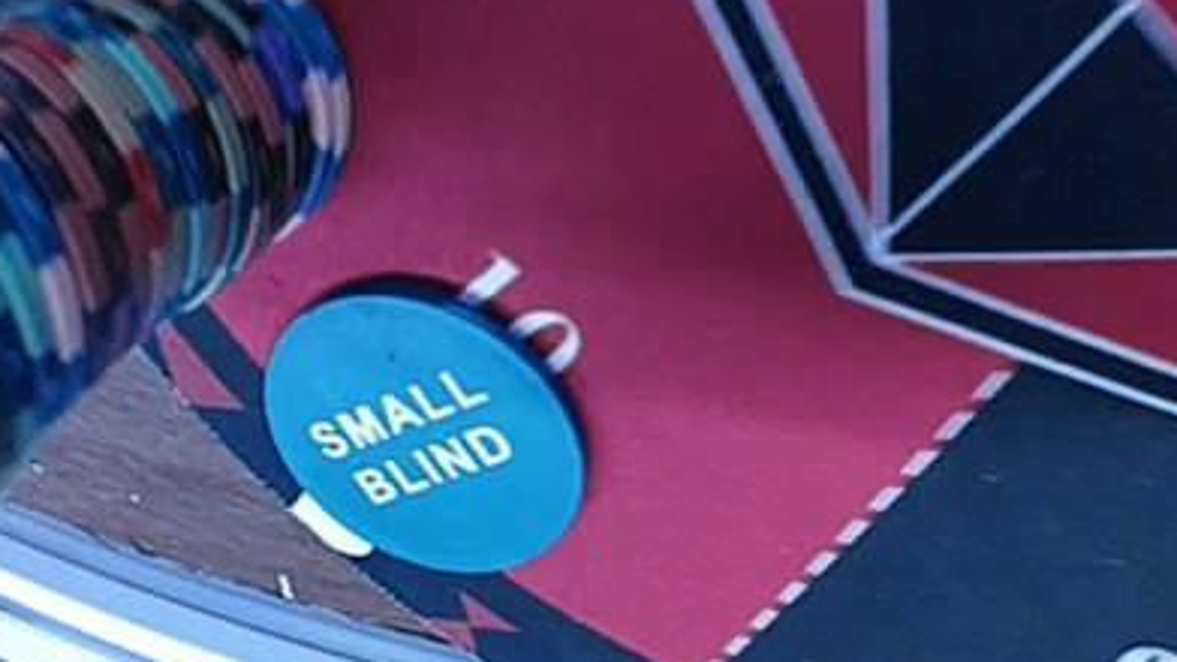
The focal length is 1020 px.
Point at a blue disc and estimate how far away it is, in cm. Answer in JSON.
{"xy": [422, 419], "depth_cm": 13.6}
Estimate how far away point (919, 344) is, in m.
0.125
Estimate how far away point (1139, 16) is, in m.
0.105
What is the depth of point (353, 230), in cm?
12.9
